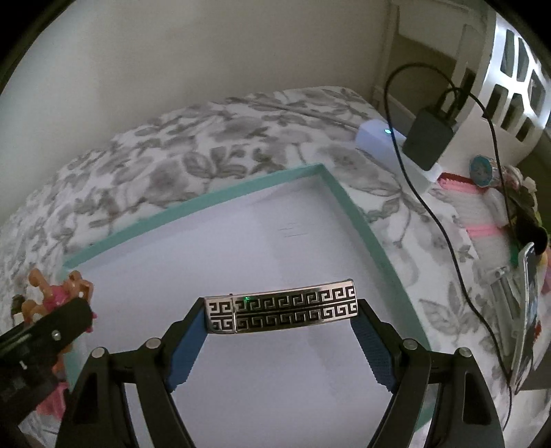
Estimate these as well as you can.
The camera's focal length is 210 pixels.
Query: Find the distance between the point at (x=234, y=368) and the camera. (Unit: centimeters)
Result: The camera is 12.9 cm from the point at (x=234, y=368).
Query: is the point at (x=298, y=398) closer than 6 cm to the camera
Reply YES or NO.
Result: NO.
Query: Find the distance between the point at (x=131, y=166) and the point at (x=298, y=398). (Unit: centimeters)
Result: About 33.0 cm apart.
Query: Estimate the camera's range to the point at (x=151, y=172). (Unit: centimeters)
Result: It's about 22.0 cm away.
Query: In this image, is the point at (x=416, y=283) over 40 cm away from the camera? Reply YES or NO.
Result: NO.
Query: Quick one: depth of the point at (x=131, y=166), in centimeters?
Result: It's 23.2 cm away.
